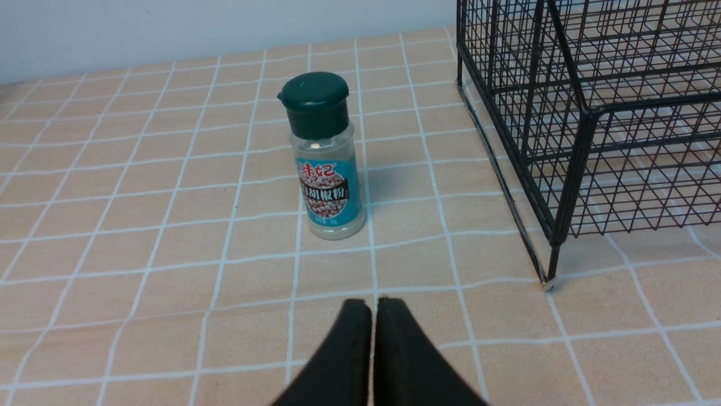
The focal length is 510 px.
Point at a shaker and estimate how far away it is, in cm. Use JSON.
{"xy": [325, 157], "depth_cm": 28.4}
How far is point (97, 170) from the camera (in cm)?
41.6
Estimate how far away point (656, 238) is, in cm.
30.4
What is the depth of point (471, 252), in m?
0.31
